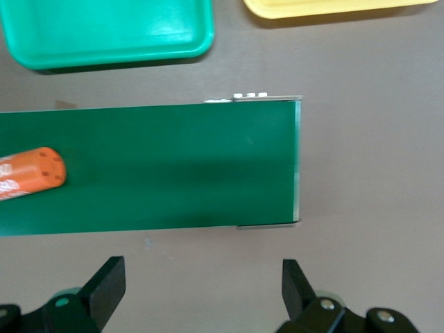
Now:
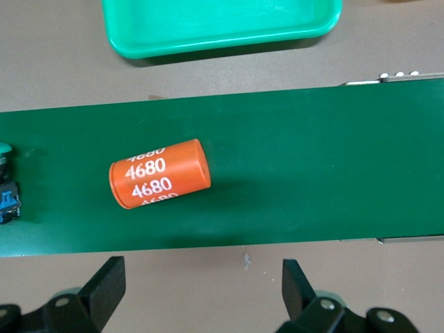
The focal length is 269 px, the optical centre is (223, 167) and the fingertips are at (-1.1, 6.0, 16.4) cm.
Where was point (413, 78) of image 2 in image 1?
[259, 99]
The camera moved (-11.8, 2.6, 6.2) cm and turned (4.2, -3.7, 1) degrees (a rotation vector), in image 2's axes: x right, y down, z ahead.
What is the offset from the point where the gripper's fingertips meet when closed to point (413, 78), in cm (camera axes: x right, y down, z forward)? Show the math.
In image 1: (259, 99)
Lens distortion: small
Corrected for the turn = (259, 99) rotated by (-4.2, 3.7, -1) degrees = (275, 118)
Disparity in x = 275 − 413 = -138 px
Pixels from centre = 275 − 223 = 52 px
Depth = (focal length × move right − pixels from centre × move ahead) / disparity = (269 × (-11.8) − 52 × 6.2) / (-138) = (-3174.2 − 322.4) / (-138) = -3496.6 / (-138) = 25.3 cm
Right of the camera ≈ 18.1 cm
Down from the camera ≈ -8.5 cm
From the fingertips = (right, down, depth) − fingertips = (18.1, -8.5, 25.3) − (-1.1, 6.0, 16.4) = (19.2, -14.5, 8.9) cm
Would closing now pinch that exact spot? no
